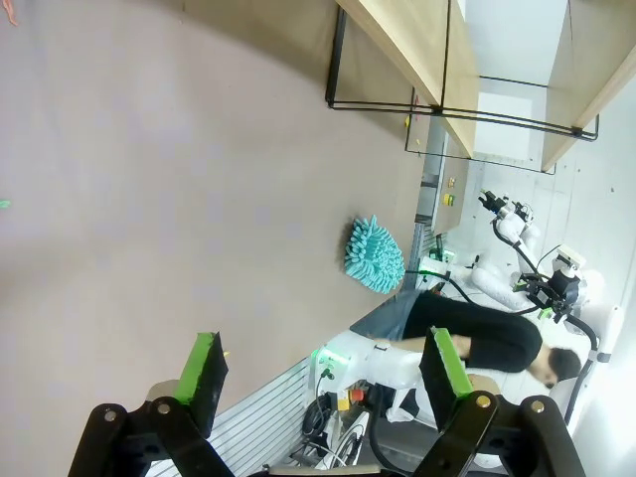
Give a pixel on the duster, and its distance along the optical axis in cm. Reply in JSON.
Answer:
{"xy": [373, 254], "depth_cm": 67.5}

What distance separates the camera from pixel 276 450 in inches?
34.47

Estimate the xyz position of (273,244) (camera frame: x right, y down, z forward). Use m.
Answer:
(-0.055, 0.001, 0.446)

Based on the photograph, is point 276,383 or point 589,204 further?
point 589,204

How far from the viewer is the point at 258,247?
0.420 meters

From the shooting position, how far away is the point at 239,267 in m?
0.396

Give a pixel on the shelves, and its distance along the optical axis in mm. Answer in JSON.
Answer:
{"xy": [427, 60], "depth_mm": 331}

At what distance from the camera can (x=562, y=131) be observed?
332mm

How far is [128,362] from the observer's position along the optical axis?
0.279m

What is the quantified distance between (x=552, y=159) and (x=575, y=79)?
0.253 meters

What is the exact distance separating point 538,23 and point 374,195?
2.158 metres

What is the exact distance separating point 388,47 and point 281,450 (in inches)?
39.33

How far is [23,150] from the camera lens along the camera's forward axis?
0.170 metres

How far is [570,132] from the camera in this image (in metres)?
0.327

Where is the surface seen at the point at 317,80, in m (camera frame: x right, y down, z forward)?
(-0.001, -0.217, 0.448)

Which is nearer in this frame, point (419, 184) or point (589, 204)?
point (419, 184)

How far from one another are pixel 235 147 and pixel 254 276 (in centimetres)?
15.6

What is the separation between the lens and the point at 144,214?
272 millimetres

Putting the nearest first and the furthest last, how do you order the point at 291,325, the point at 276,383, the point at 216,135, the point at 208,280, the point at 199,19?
the point at 199,19 → the point at 216,135 → the point at 208,280 → the point at 291,325 → the point at 276,383
